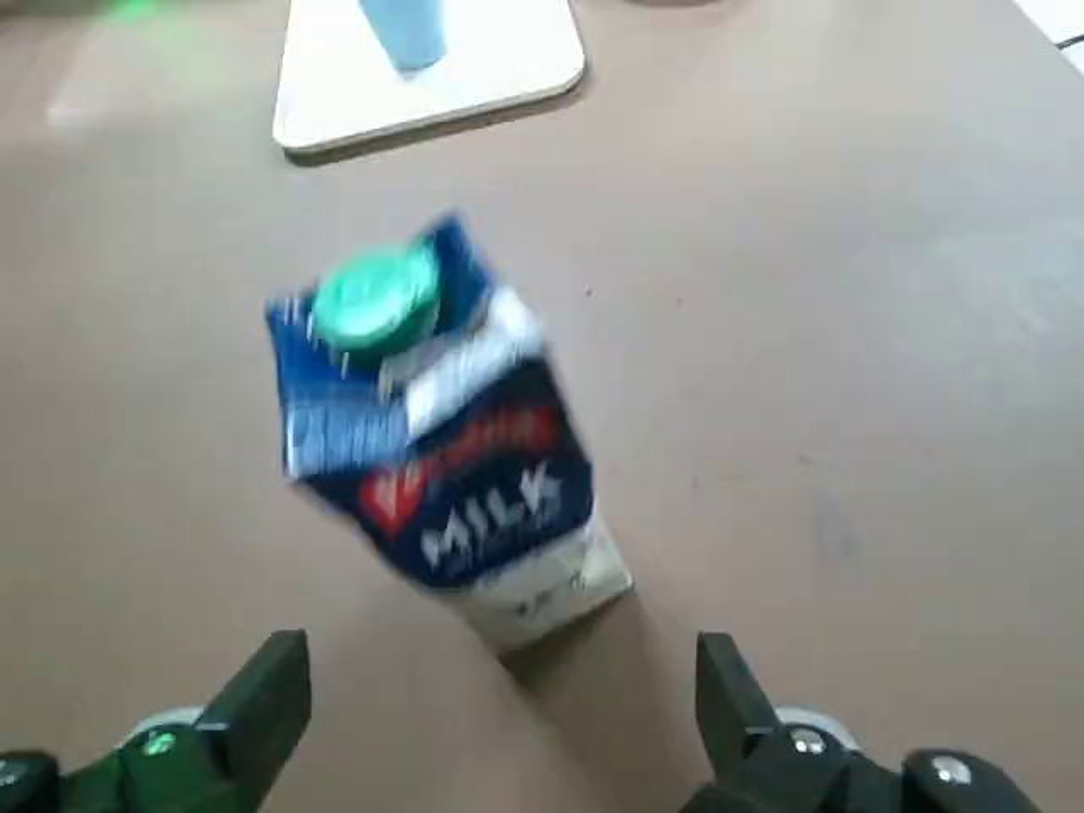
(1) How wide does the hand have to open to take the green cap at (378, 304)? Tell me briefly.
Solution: 1.4 in or so.
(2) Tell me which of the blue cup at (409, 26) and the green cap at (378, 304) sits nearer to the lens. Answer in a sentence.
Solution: I'd say the green cap.
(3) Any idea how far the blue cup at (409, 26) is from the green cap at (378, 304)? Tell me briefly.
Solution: Looks like 18.8 in.
